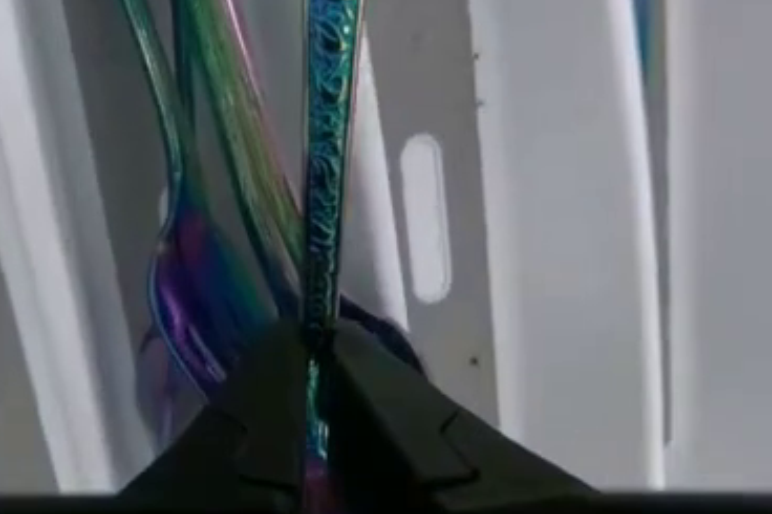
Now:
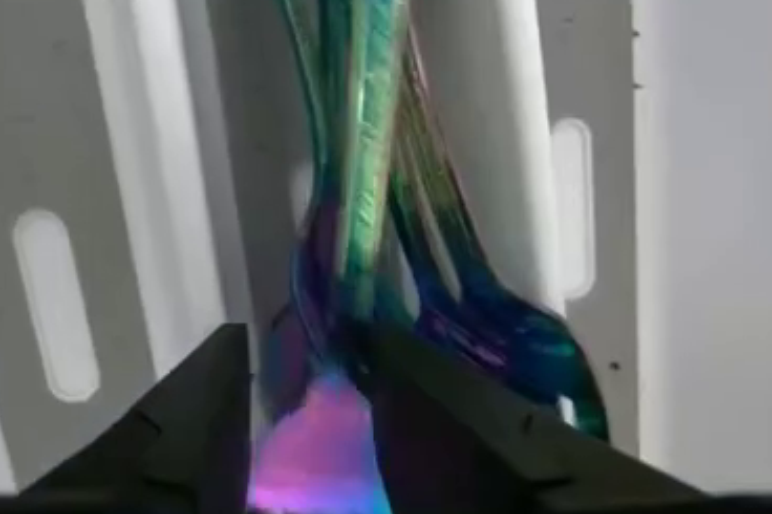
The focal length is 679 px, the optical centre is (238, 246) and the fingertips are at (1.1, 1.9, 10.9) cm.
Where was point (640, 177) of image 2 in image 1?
[487, 187]
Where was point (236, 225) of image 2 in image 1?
[108, 251]
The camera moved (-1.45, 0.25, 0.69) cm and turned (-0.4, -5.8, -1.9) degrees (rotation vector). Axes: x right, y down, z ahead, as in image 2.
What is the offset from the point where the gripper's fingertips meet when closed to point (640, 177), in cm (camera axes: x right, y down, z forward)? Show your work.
In image 1: (487, 187)
Lens distortion: small
Corrected for the turn = (487, 187) rotated by (0.4, 5.8, 1.9) degrees = (570, 189)
Disparity in x = 570 - 640 = -70 px
Pixels from centre = 570 - 238 = 332 px
Depth = (focal length · move right - pixels from centre · move ahead) / disparity = (679 · (-1.45) - 332 · 0.69) / (-70) = (-984.55 - 229.08) / (-70) = -1213.63 / (-70) = 17.3 cm
Right of the camera = (x - centre x) · depth / focal length = (640 - 238) · 17.3 / 679 = 10.2 cm
Down from the camera = (y - centre y) · depth / focal length = (177 - 246) · 17.3 / 679 = -1.8 cm
From the fingertips = (right, down, depth) - fingertips = (10.2, -1.8, 17.3) - (1.1, 1.9, 10.9) = (9.1, -3.7, 6.4) cm
Between the fingers? no
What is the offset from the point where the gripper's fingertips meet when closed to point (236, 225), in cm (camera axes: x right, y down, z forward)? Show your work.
In image 1: (108, 251)
Lens distortion: small
Corrected for the turn = (108, 251) rotated by (0.4, 5.8, 1.9) degrees = (178, 243)
Disparity in x = 178 - 236 = -58 px
Pixels from centre = 178 - 238 = -60 px
Depth = (focal length · move right - pixels from centre · move ahead) / disparity = (679 · (-1.45) - (-60) · 0.69) / (-58) = (-984.55 - (-41.4)) / (-58) = -943.15 / (-58) = 16.3 cm
Right of the camera = (x - centre x) · depth / focal length = (236 - 238) · 16.3 / 679 = 0.0 cm
Down from the camera = (y - centre y) · depth / focal length = (225 - 246) · 16.3 / 679 = -0.5 cm
From the fingertips = (right, down, depth) - fingertips = (0.0, -0.5, 16.3) - (1.1, 1.9, 10.9) = (-1.1, -2.4, 5.4) cm
Between the fingers? no
